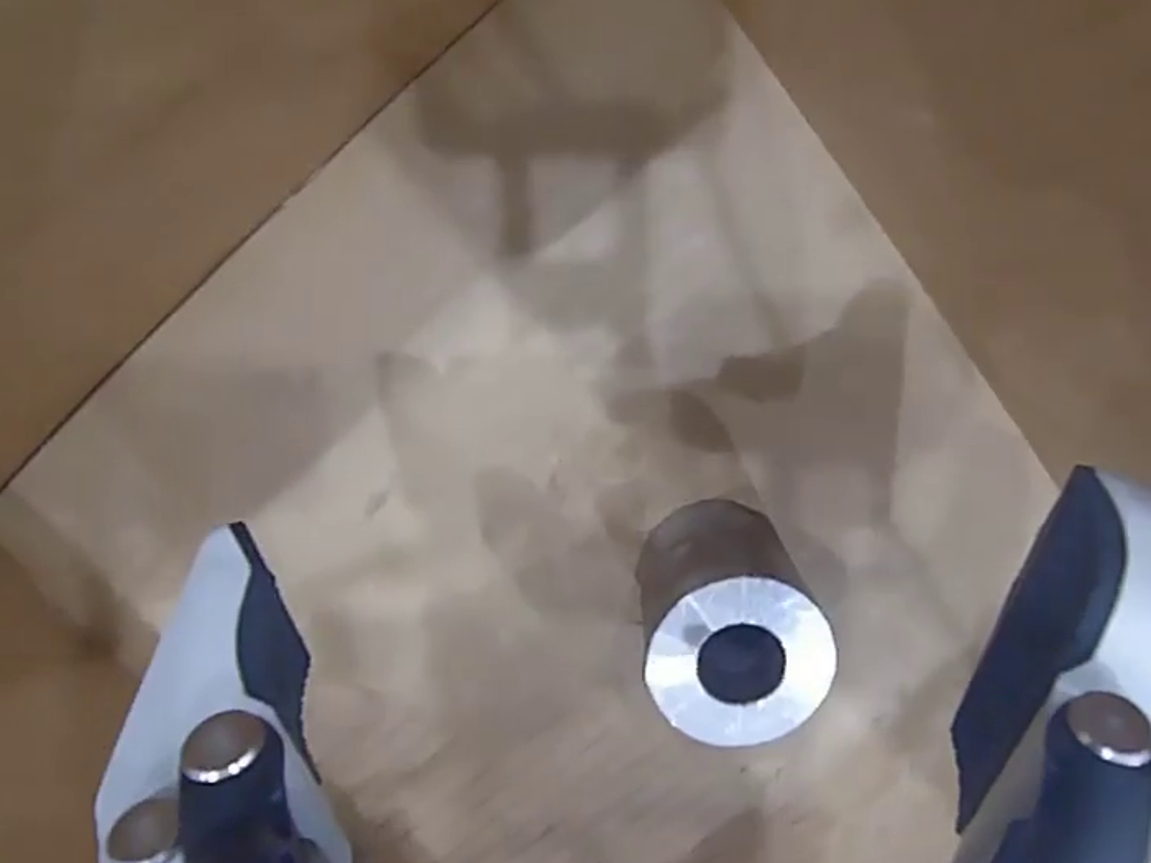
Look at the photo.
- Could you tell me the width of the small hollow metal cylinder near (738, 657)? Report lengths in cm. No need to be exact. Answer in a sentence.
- The small hollow metal cylinder near (738, 657) has a width of 4 centimetres.
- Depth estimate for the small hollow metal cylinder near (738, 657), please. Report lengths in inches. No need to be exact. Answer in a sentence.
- In camera coordinates, the small hollow metal cylinder near (738, 657) has a depth of 7 inches.
